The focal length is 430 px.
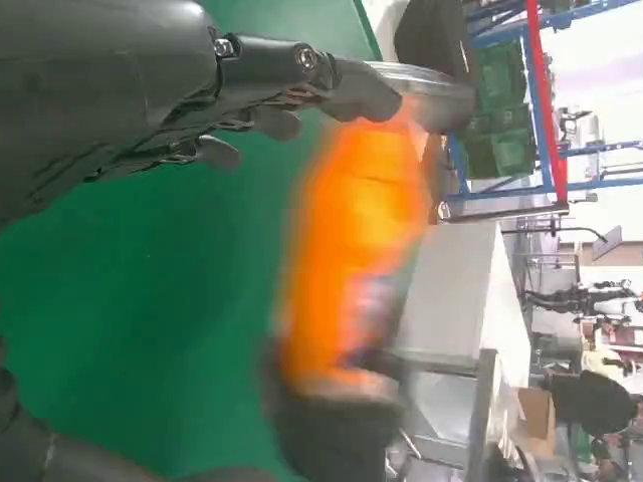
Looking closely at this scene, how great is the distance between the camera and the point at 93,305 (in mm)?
268

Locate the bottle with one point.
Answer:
(352, 252)

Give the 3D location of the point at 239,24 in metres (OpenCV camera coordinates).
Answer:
(-0.084, -0.221, 0.433)

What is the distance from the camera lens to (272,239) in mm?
453

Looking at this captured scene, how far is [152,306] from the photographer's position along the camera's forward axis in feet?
1.018

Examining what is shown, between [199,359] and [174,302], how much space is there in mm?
57

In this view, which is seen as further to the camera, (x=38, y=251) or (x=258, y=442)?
(x=258, y=442)

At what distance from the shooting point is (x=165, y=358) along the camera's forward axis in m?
0.319

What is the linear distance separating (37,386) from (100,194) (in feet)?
0.399

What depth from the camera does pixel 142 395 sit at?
0.300 m

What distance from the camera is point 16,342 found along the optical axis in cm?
22.6

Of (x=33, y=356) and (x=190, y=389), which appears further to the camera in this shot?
(x=190, y=389)

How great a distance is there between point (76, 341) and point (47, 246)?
0.205 ft

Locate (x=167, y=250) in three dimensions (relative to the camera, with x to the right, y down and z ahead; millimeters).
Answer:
(-119, 7, 325)

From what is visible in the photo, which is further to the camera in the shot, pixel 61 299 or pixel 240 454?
pixel 240 454

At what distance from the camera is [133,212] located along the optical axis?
11.71 inches

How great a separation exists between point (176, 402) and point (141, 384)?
3.9cm

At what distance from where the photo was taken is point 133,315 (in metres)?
0.296
